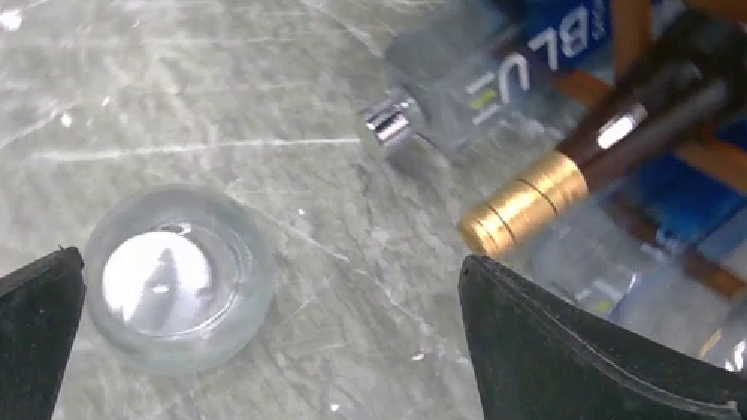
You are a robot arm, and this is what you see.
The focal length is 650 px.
Which sideways direction should the gripper take to line up with the brown bottle at 714,70? Right
Would the fingertips end up beyond the brown bottle at 714,70 if the gripper moved forward exactly 8 centimeters? Answer yes or no. No
